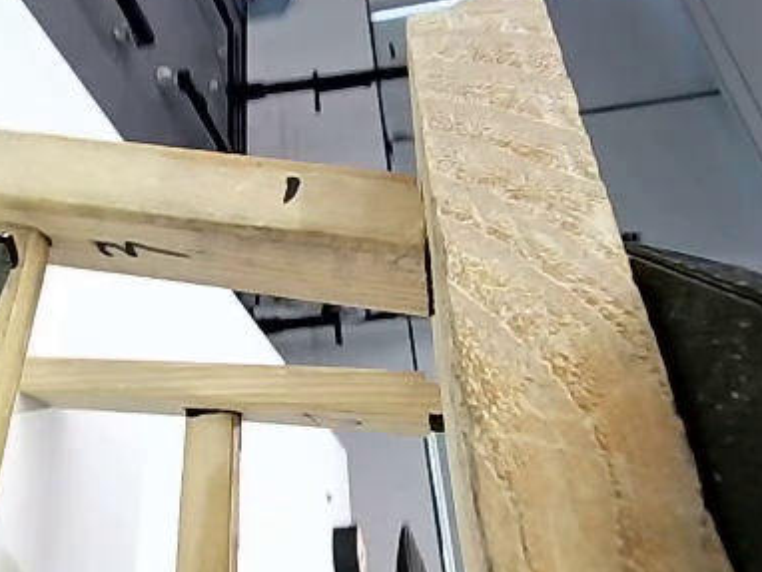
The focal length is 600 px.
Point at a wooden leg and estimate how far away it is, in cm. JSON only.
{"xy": [210, 475], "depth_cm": 20.8}
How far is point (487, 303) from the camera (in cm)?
7.8
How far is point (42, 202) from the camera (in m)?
0.10
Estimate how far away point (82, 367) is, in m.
0.23
